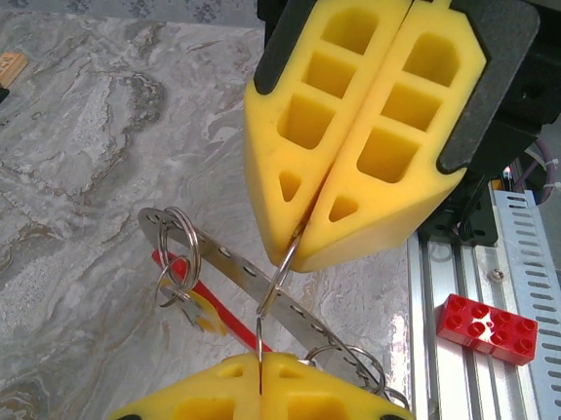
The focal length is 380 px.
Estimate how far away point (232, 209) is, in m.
0.383
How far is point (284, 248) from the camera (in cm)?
8.4
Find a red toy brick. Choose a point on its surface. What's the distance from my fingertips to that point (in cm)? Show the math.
Where the fingertips would meet: pixel (258, 377), depth: about 9.3 cm
Red toy brick: pixel (497, 332), depth: about 28.8 cm
Forward = object depth - fingertip depth = 28.8 - 9.3 = 19.5 cm
Right of the fingertips: about 18.4 cm
Down from the fingertips: about 4.1 cm
Total distance = sqrt(forward^2 + right^2 + down^2) = sqrt(19.5^2 + 18.4^2 + 4.1^2) = 27.1 cm
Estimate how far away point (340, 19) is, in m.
0.087
